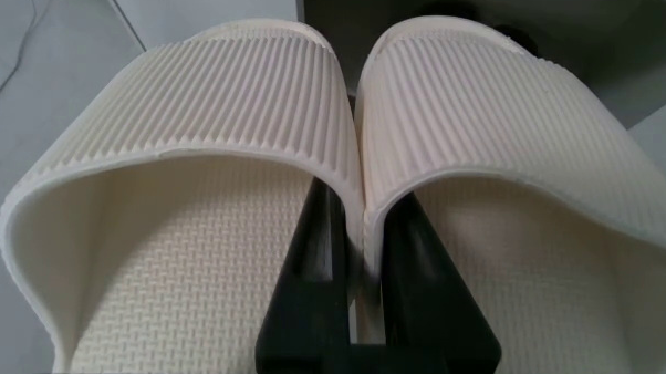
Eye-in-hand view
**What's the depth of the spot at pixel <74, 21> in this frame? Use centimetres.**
about 105.7 centimetres

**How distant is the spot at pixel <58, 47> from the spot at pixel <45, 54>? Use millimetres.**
about 40 millimetres

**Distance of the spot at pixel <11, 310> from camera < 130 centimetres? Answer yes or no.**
yes

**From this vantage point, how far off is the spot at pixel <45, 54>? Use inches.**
about 40.7 inches

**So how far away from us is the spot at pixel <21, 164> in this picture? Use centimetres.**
about 89.3 centimetres

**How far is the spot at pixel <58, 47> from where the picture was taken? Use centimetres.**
about 104.0 centimetres

